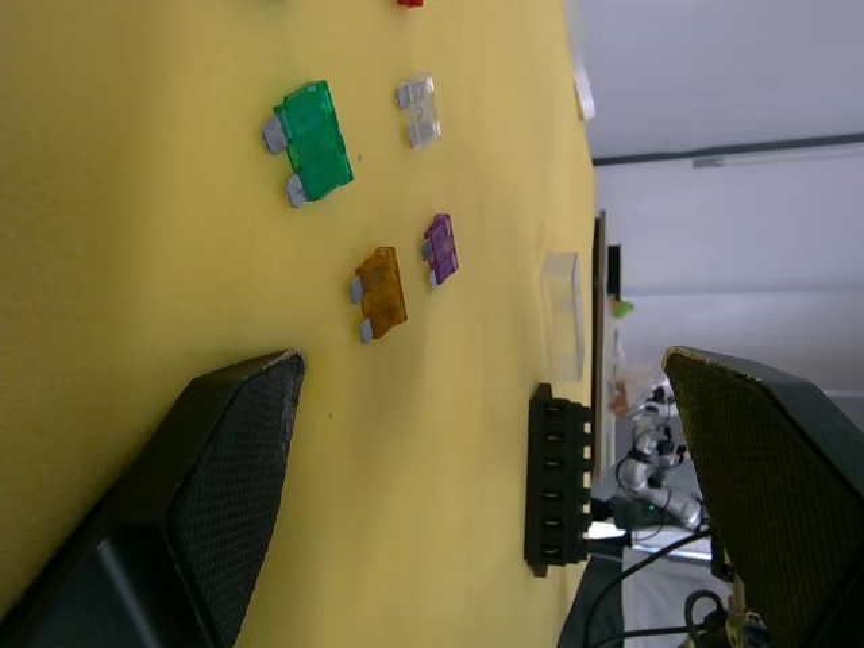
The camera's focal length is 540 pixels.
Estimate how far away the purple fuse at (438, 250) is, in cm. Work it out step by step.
Real span ≈ 1.9 cm
Edges: (433, 219), (444, 280)
Apparent span = √((444 − 433)² + (280 − 219)²) = 62 px
Distance from the camera = focal length × real span / apparent span = 540 × 1.9 / 62 = 16.5 cm
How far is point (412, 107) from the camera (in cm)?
14.2
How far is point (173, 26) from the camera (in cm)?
7.2
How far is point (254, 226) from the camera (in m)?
0.087
